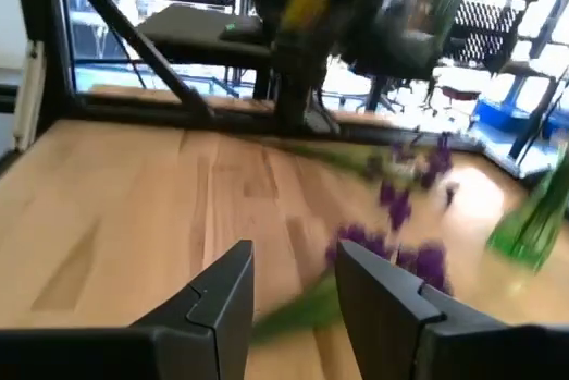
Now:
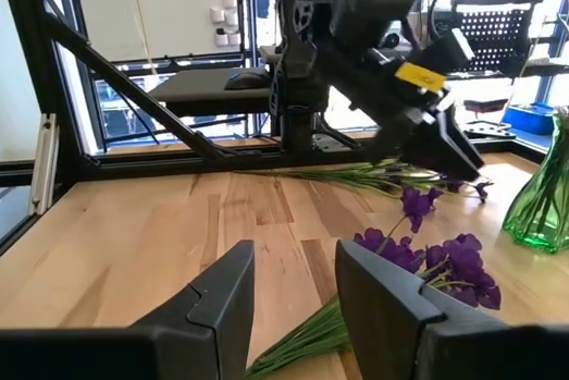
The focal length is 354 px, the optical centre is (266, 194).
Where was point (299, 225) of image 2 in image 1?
[284, 203]
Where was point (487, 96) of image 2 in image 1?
[466, 86]
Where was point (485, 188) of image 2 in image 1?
[453, 191]
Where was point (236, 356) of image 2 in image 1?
on the gripper
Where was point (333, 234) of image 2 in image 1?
[315, 216]
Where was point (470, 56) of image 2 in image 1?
moved
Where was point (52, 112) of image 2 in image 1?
[40, 40]
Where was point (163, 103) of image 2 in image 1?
[154, 44]
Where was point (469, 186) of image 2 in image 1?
[439, 186]
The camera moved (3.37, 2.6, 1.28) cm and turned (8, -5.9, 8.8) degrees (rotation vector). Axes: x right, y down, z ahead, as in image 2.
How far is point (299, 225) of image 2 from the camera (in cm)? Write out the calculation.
Match in image 1: (284, 203)
Lens distortion: small
Corrected for the turn = (284, 203) rotated by (-8, 5.9, -8.8) degrees = (326, 247)
Disparity in x = 326 - 299 = 27 px
Pixels from centre = 326 - 266 = 60 px
Depth = (focal length * move right - pixels from centre * move ahead) / disparity = (354 * 3.37 - 60 * 1.28) / 27 = (1192.98 - 76.8) / 27 = 1116.18 / 27 = 41.3 cm
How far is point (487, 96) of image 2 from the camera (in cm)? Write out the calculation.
Match in image 1: (466, 86)
Lens distortion: small
Corrected for the turn = (466, 86) rotated by (-8, 5.9, -8.8) degrees = (492, 101)
Disparity in x = 492 - 487 = 5 px, too small to triangulate
Depth ~ 333.0 cm
